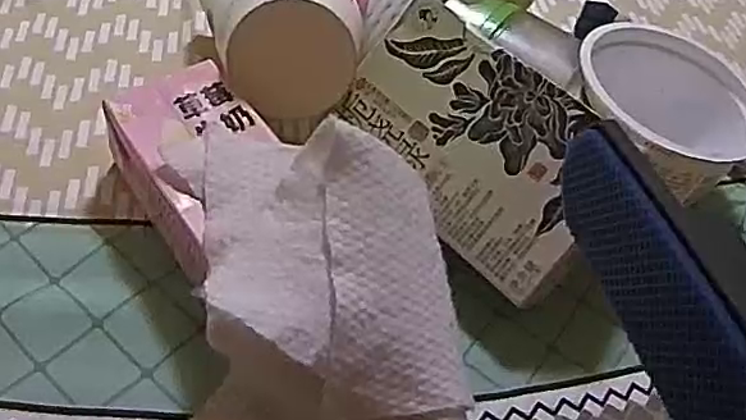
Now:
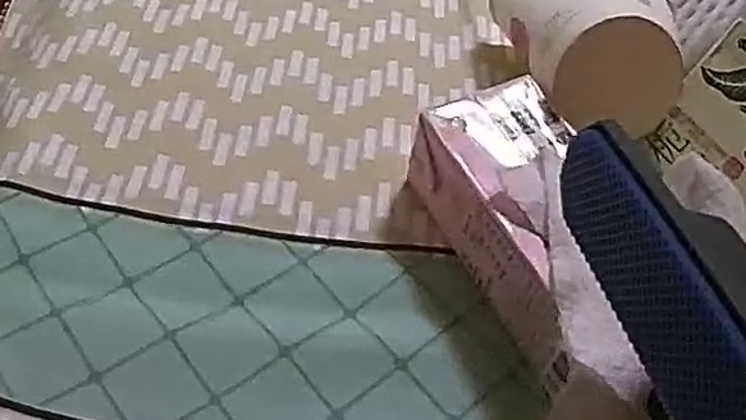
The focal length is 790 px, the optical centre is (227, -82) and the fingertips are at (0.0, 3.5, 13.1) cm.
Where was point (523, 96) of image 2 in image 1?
[199, 80]
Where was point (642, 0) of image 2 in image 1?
out of view
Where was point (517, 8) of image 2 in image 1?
[210, 0]
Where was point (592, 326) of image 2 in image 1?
[236, 276]
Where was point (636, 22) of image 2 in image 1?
[293, 3]
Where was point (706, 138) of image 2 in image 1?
[392, 106]
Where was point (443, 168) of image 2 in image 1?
[125, 148]
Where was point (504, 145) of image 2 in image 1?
[175, 123]
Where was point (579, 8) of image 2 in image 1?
out of view
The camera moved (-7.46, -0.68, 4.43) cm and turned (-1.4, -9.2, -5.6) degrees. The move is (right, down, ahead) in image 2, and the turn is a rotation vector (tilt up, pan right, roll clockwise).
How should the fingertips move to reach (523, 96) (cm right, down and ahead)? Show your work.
In image 1: (199, 80)
Lens distortion: too large to triangulate
Depth ≈ 27.0 cm
Right of the camera ≈ 10.9 cm
Down from the camera ≈ 6.5 cm
From the fingertips = (right, down, depth) − fingertips = (10.9, 6.5, 27.0) − (0.0, 3.5, 13.1) = (10.9, 3.0, 13.9) cm
Between the fingers? no
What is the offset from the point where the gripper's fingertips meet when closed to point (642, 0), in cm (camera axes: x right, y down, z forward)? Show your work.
In image 1: out of view, so can't triangulate
Depth ≈ 26.9 cm
Right of the camera ≈ 15.8 cm
Down from the camera ≈ 3.1 cm
From the fingertips = (right, down, depth) − fingertips = (15.8, 3.1, 26.9) − (0.0, 3.5, 13.1) = (15.8, -0.4, 13.8) cm
Between the fingers? no
